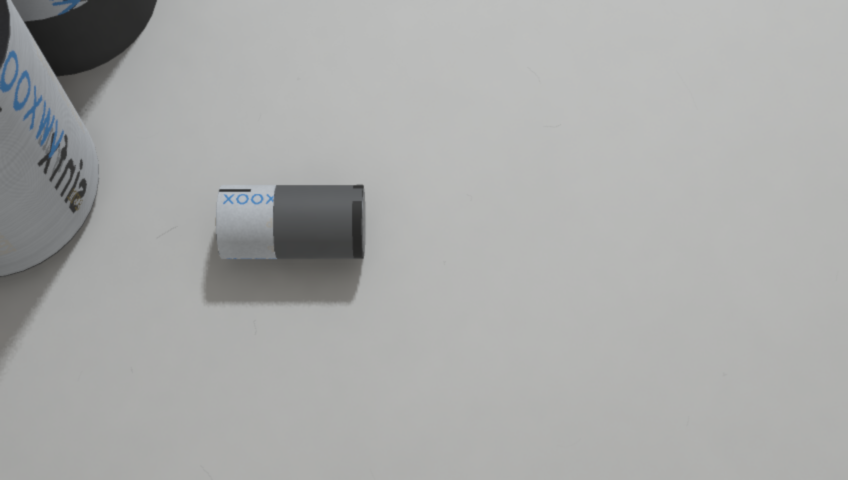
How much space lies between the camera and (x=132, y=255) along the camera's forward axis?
42.0 cm

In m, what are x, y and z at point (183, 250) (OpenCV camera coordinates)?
(-0.086, 0.004, 0.421)

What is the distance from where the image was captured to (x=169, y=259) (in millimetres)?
420

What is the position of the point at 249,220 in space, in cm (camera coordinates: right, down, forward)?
(-5.9, -0.7, 39.8)

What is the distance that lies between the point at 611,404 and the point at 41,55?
0.220 meters

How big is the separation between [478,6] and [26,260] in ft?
0.635

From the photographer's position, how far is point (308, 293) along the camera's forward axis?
0.416m

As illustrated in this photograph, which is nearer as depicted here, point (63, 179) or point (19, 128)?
point (19, 128)

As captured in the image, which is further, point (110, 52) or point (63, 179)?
point (110, 52)

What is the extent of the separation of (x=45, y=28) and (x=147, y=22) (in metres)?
0.048

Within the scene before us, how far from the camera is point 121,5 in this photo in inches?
16.86

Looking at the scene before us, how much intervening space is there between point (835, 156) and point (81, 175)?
27.3 centimetres

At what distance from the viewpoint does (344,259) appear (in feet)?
1.380

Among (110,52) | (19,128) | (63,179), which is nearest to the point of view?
(19,128)

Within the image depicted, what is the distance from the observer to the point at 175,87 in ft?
1.457

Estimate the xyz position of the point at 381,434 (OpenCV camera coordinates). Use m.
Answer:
(-0.014, 0.066, 0.399)

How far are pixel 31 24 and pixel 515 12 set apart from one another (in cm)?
17.9

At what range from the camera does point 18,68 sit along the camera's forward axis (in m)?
0.339

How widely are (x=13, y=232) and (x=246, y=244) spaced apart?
0.076 m

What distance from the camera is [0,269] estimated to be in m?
0.406

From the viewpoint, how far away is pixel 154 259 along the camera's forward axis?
0.420m

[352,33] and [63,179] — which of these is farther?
[352,33]

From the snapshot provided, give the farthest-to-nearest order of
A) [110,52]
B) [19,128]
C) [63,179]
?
[110,52] > [63,179] > [19,128]
